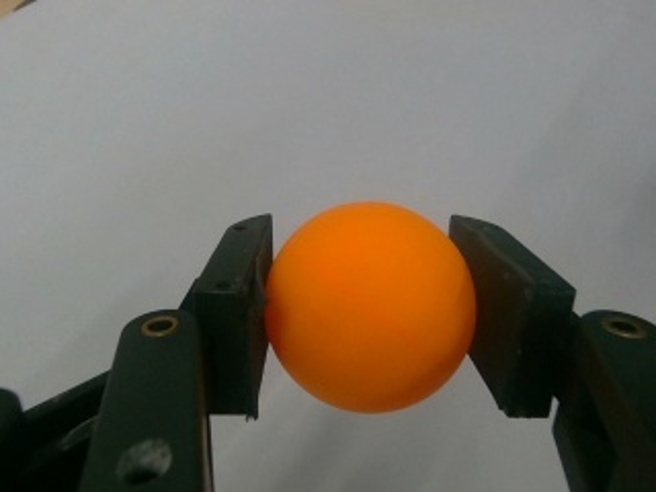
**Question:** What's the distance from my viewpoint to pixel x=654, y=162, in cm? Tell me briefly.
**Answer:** Looking through the camera, pixel x=654, y=162 is about 22.1 cm away.

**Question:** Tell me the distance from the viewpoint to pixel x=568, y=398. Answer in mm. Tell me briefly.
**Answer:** Measured from the camera, pixel x=568, y=398 is 75 mm away.

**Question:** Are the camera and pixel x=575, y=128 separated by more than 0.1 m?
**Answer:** Yes.

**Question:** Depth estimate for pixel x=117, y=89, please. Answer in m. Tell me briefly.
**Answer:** The depth of pixel x=117, y=89 is 0.223 m.

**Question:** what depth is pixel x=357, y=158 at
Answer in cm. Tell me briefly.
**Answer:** The estimated depth of pixel x=357, y=158 from the camera is 21.0 cm.

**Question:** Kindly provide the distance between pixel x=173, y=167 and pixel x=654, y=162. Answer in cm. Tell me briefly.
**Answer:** The distance from pixel x=173, y=167 to pixel x=654, y=162 is 23.1 cm.

